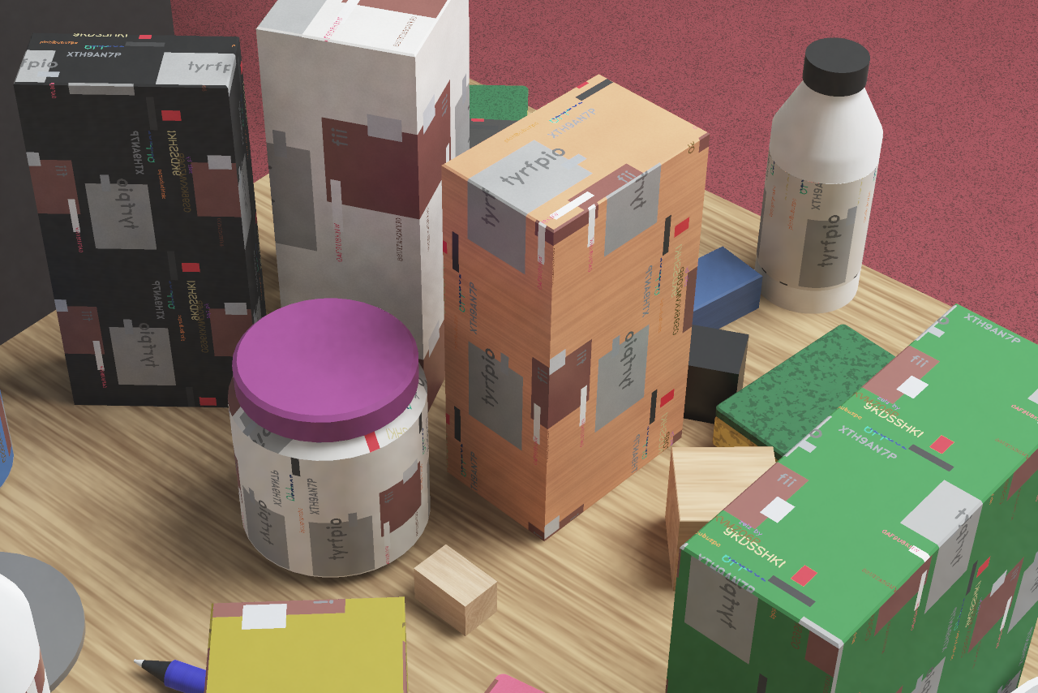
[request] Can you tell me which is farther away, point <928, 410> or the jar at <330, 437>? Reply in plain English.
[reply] The jar at <330, 437> is the farther one.
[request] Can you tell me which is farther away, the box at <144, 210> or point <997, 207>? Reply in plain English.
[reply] Point <997, 207> is the farther one.
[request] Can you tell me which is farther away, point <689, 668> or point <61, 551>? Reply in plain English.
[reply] Point <61, 551> is the farther one.
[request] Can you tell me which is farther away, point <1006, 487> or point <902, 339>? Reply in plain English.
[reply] Point <902, 339> is the farther one.
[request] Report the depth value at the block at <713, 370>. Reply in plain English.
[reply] The block at <713, 370> sits about 0.89 m away.
